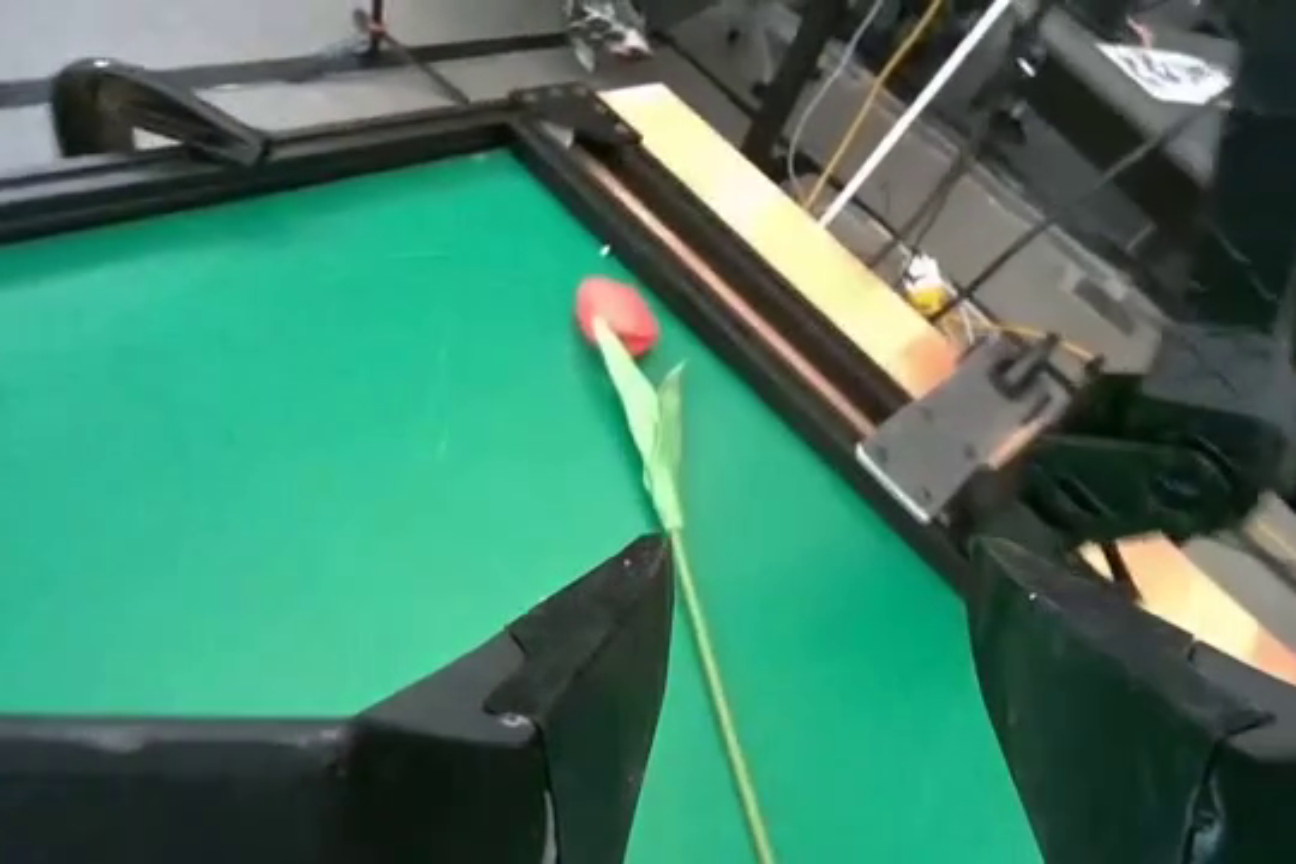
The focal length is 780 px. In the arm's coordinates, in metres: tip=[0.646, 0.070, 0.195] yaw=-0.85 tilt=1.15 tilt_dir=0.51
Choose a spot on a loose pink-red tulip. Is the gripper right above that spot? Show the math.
Loose pink-red tulip: pixel (613, 313)
Spot straight below the gripper: below the image
Error right in the image: about -0.001 m
Error up in the image: about 0.249 m
Image right, in the arm's axes = (cos(yaw), sin(yaw)) = (cos(-0.85), sin(-0.85)) = (0.660, -0.751)
Image up, in the arm's axes = (-sin(yaw), cos(yaw)) = (0.751, 0.660)
Move = error right * image right + error up * image up = -0.001 * (0.660, -0.751) + 0.249 * (0.751, 0.660) = (0.186, 0.165) m
Goal = tip + move = (0.646, 0.070) + (0.186, 0.165) = (0.832, 0.235) m
Distance to move = sqrt(0.186^2 + 0.165^2) = 0.249 m
Lined up (within 0.02 m)? 0.249 >= 0.02, so no
